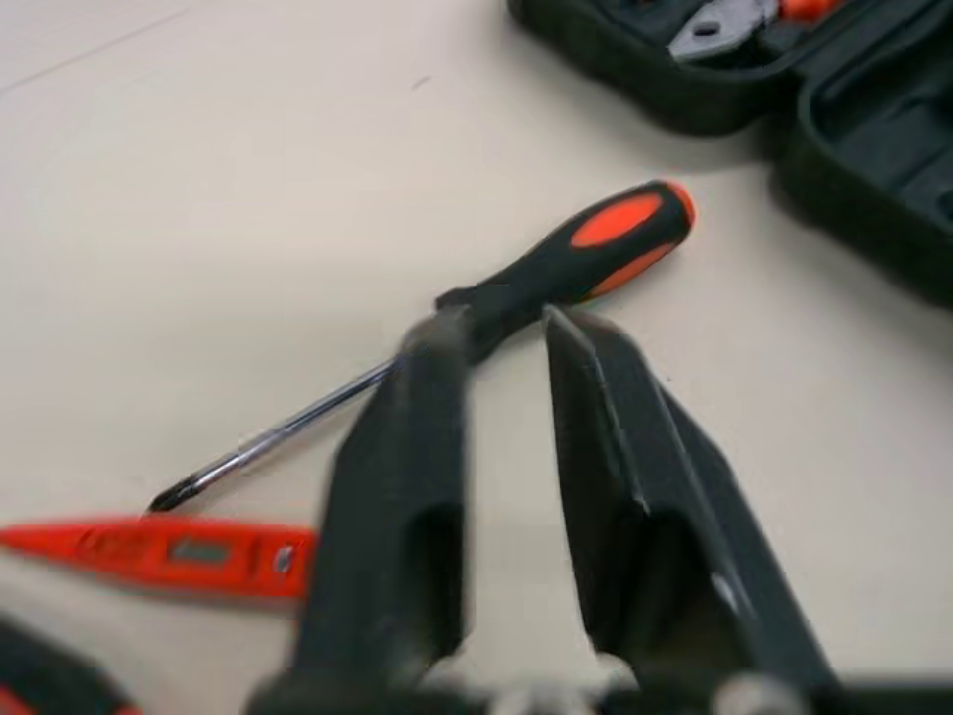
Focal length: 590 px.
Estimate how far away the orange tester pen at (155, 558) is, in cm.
16.0
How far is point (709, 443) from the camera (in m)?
0.065
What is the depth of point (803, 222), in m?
0.209
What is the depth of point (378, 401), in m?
0.070
